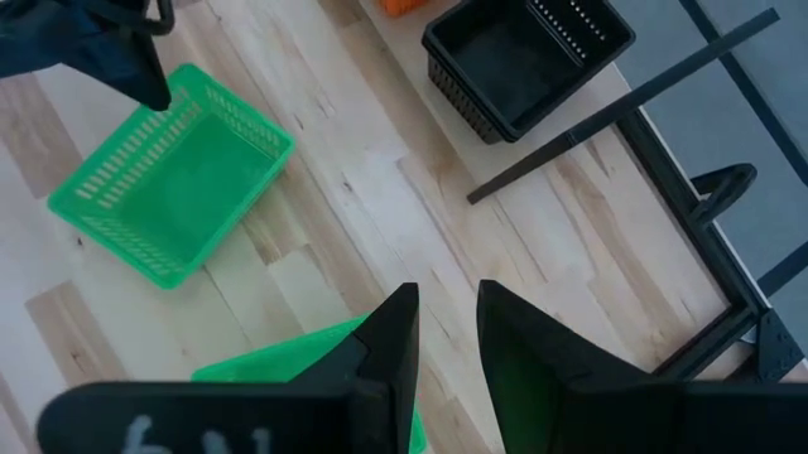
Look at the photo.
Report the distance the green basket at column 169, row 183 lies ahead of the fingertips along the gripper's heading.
10.2 inches
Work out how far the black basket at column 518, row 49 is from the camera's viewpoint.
15.6 inches
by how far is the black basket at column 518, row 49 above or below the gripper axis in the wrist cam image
up: 3.2 inches
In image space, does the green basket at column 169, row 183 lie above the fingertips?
yes
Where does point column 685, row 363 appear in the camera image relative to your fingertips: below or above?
below
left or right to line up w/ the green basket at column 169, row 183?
left
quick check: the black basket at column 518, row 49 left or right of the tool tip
right
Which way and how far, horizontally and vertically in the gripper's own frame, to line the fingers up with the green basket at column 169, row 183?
left: 9.0 inches, down: 1.3 inches
